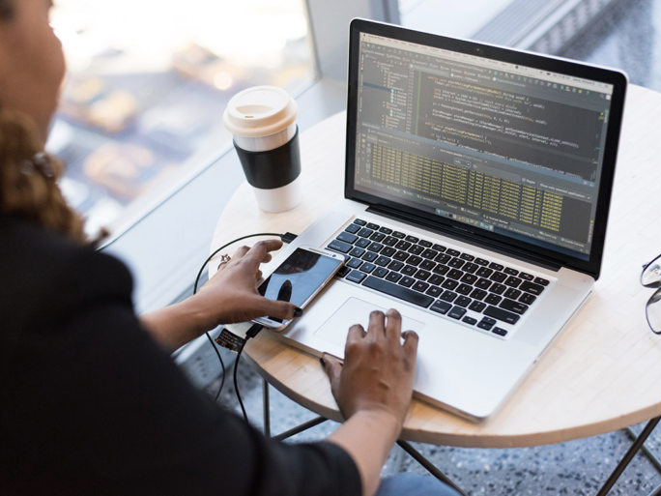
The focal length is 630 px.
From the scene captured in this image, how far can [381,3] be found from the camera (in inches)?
75.3

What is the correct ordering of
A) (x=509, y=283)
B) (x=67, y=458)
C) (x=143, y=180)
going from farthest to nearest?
(x=143, y=180), (x=509, y=283), (x=67, y=458)

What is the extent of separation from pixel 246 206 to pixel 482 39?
161 cm

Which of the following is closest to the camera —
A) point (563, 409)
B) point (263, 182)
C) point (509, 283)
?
point (563, 409)

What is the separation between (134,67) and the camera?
1772 mm

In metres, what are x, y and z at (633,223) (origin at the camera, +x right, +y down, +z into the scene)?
(0.50, -0.04, 1.05)

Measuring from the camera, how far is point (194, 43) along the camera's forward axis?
6.25 feet

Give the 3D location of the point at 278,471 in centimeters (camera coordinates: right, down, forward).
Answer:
(-5, 20, 58)

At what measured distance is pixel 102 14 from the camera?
1680 mm

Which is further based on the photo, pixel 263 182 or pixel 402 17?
pixel 402 17

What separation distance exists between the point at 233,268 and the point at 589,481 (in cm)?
96

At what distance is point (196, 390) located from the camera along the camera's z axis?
550mm

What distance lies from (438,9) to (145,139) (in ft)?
4.06

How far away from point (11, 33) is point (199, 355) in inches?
50.4

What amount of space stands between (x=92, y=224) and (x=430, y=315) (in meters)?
1.19

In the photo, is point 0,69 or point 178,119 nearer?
point 0,69

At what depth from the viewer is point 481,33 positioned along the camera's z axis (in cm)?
245

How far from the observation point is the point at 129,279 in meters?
0.54

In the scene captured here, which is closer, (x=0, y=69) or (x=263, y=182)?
(x=0, y=69)

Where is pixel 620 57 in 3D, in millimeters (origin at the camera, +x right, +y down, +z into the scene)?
(1237, -811, 2701)

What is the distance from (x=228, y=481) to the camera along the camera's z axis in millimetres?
535

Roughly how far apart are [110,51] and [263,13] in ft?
1.80

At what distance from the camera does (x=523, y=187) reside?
0.94 meters
